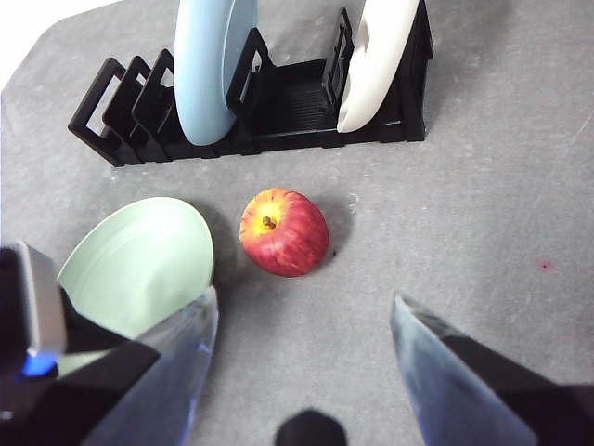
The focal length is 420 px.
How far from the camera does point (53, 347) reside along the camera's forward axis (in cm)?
21.9

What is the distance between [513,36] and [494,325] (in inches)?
11.21

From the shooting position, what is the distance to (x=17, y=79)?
2.674 ft

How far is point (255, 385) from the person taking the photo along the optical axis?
13.24 inches

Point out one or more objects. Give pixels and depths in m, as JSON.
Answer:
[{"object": "cream-white dish", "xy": [380, 56], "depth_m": 0.285}, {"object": "light blue plate", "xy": [214, 65], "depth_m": 0.354}, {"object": "red apple", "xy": [283, 233], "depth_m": 0.319}, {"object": "green plate", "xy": [140, 255], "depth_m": 0.454}, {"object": "plate rack", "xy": [289, 103], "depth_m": 0.472}]

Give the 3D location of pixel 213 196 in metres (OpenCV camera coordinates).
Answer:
(-0.099, -0.028, 0.458)

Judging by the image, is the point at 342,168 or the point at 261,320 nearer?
the point at 261,320

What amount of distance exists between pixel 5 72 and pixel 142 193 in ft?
1.88

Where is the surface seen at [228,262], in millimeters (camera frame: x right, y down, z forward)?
(-74, 40, 406)

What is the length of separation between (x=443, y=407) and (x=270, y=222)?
0.806 feet

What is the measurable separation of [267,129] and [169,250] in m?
0.17

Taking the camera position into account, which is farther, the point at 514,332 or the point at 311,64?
the point at 311,64

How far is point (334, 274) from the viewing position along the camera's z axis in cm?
35.7

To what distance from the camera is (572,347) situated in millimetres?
267

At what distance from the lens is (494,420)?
3.03 inches

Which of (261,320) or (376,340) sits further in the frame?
(261,320)

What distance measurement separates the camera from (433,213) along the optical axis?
1.144 feet

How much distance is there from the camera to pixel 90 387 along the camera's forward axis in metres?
0.07
